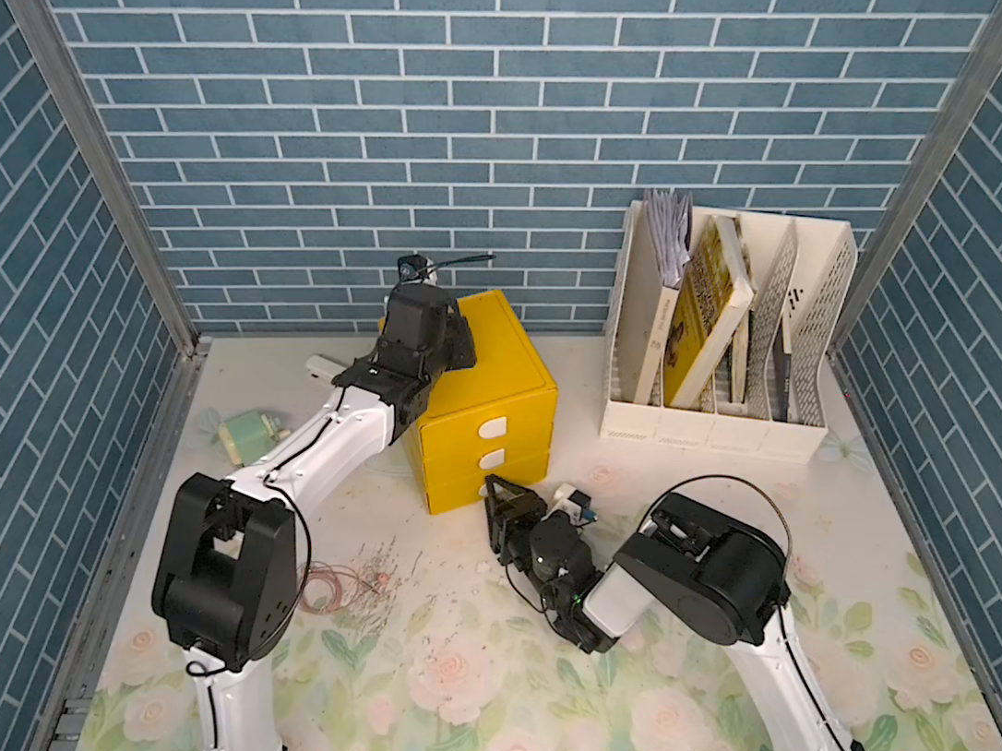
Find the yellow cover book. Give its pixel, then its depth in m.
(713, 293), 0.979 m
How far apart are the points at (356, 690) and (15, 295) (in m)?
0.634
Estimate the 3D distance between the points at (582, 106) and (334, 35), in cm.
34.0
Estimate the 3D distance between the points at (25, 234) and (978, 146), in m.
1.244
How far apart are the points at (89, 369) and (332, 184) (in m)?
0.443
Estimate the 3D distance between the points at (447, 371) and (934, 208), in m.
0.778
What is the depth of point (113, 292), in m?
1.041
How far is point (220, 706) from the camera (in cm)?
56.7
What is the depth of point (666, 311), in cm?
88.4
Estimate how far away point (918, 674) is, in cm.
86.7
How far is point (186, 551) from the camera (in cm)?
51.0
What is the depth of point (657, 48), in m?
0.888
